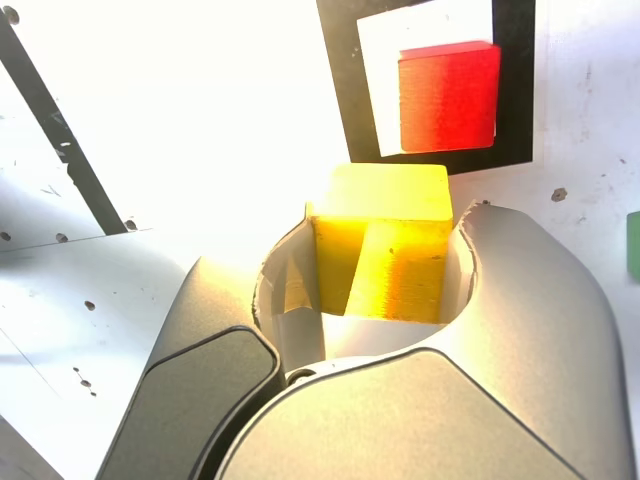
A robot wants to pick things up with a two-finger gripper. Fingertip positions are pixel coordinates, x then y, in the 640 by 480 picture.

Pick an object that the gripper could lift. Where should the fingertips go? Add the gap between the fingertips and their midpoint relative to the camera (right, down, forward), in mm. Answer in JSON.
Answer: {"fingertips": [[375, 97], [509, 84]], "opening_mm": 63, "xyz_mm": [60, -73, 190]}

